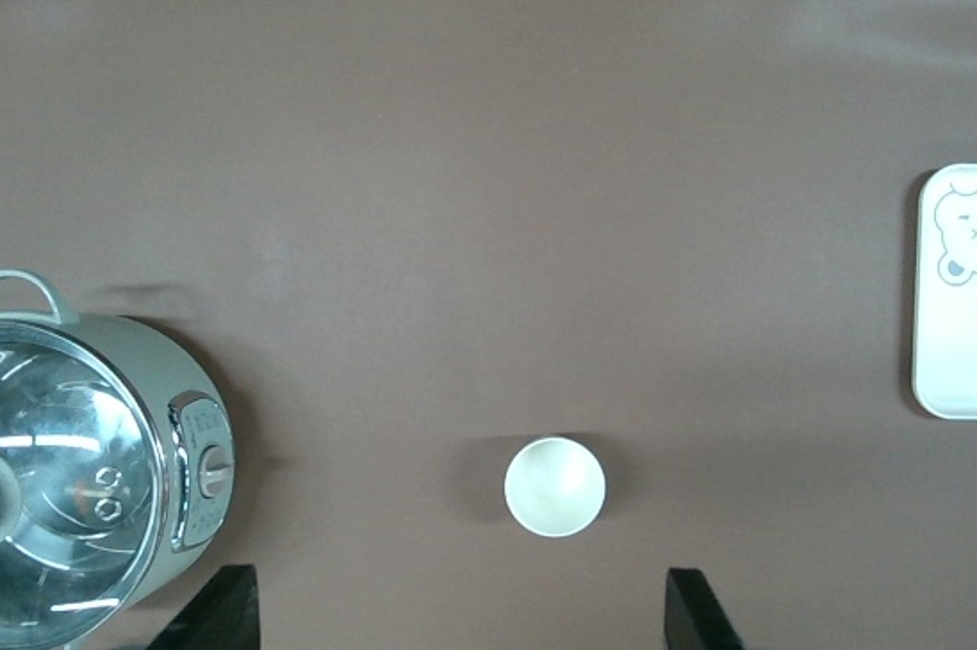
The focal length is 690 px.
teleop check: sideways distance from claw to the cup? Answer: Probably 2.0 inches right.
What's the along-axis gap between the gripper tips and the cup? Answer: 14.9 inches.
